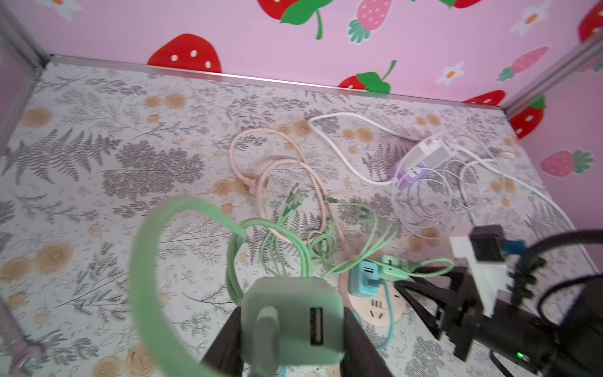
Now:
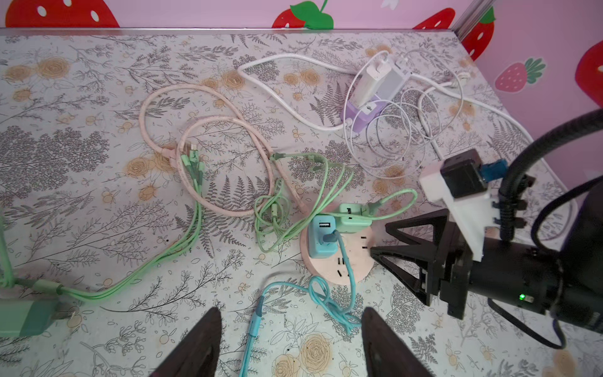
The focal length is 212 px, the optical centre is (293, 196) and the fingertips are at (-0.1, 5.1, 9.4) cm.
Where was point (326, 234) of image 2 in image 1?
[371, 279]
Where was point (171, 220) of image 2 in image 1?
[241, 235]
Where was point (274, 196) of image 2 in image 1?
[325, 233]
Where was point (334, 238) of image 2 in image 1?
[377, 284]
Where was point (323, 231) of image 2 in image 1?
[368, 275]
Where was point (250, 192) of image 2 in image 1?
[303, 225]
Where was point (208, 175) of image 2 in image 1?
[272, 203]
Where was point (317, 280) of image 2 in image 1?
[354, 314]
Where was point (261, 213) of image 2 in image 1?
[312, 245]
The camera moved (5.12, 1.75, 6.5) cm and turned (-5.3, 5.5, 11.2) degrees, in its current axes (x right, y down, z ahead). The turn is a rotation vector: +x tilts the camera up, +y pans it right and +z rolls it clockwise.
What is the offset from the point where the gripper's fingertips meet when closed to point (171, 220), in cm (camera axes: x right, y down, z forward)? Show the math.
In image 1: (241, 235)
Lens distortion: small
With the camera's turn undone = (241, 235) rotated by (5.3, -5.5, -11.2) degrees = (227, 227)
Shift in x = 227 - 171 = 56 px
Pixels from centre = 227 - 293 = -66 px
Depth = (focal length * move right - pixels from centre * move ahead) / shift = (212 * 5.12 - (-66) * 6.5) / 56 = (1085.44 - (-429)) / 56 = 1514.44 / 56 = 27.0 cm
Right of the camera: about -15.6 cm
Down from the camera: about 2.9 cm
From the fingertips = (right, down, depth) - fingertips = (-15.6, 2.9, 27.0) - (-0.1, 5.1, 9.4) = (-15.5, -2.2, 17.6) cm
Would the fingertips close on that exact spot? no
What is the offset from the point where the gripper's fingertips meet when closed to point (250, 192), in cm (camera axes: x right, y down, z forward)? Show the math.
In image 1: (303, 225)
Lens distortion: small
With the camera's turn undone = (303, 225) rotated by (5.3, -5.5, -11.2) degrees = (286, 205)
Shift in x = 286 - 250 = 36 px
Pixels from centre = 286 - 293 = -7 px
Depth = (focal length * move right - pixels from centre * move ahead) / shift = (212 * 5.12 - (-7) * 6.5) / 36 = (1085.44 - (-45.5)) / 36 = 1130.94 / 36 = 31.4 cm
Right of the camera = (x - centre x) * depth / focal length = (250 - 293) * 31.4 / 212 = -6.4 cm
Down from the camera = (y - centre y) * depth / focal length = (192 - 196) * 31.4 / 212 = -0.6 cm
From the fingertips = (right, down, depth) - fingertips = (-6.4, -0.6, 31.4) - (-0.1, 5.1, 9.4) = (-6.3, -5.7, 22.0) cm
Would the fingertips close on that exact spot? no
